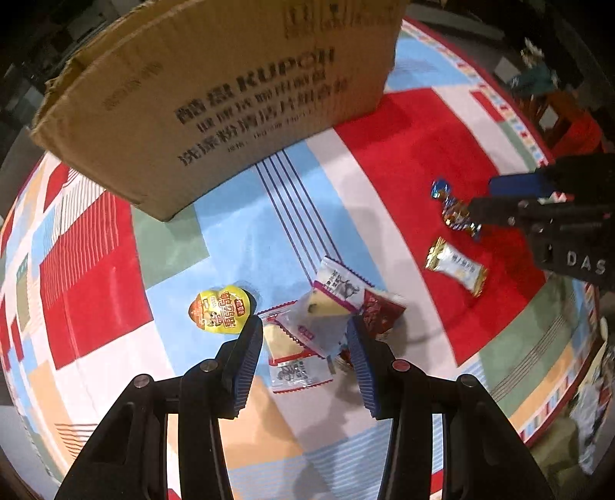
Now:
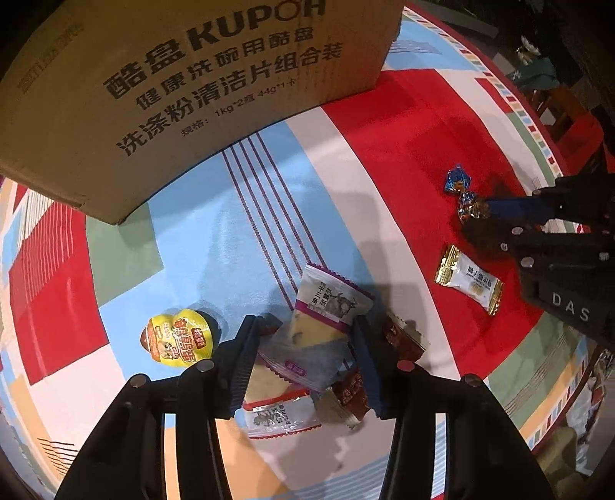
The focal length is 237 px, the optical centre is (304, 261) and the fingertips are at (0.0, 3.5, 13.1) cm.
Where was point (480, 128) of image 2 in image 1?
[470, 139]
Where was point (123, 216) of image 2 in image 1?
[172, 214]
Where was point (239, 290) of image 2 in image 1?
[272, 271]
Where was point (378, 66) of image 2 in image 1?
[378, 92]
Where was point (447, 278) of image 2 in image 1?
[434, 264]
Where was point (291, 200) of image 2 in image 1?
[311, 203]
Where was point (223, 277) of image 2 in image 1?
[259, 262]
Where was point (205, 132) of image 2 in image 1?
[244, 150]
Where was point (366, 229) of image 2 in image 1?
[371, 227]
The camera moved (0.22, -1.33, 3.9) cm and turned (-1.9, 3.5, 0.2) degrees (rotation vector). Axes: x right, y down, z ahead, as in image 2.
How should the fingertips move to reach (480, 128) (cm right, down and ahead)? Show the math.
Same point in image 1: (470, 139)
Lens distortion: too large to triangulate
Depth by eye ≈ 14.3 cm
Right of the camera ≈ 15.9 cm
Down from the camera ≈ -12.0 cm
Offset = (right, down, depth) − fingertips = (15.9, -12.0, 14.3) − (0.0, 3.5, 13.1) = (15.9, -15.5, 1.2) cm
Between the fingers? no
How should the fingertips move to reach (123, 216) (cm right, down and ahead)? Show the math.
Same point in image 1: (172, 214)
Lens distortion: too large to triangulate
Depth by eye ≈ 12.4 cm
Right of the camera ≈ -12.3 cm
Down from the camera ≈ -3.1 cm
Offset = (right, down, depth) − fingertips = (-12.3, -3.1, 12.4) − (0.0, 3.5, 13.1) = (-12.3, -6.6, -0.7) cm
Between the fingers? no
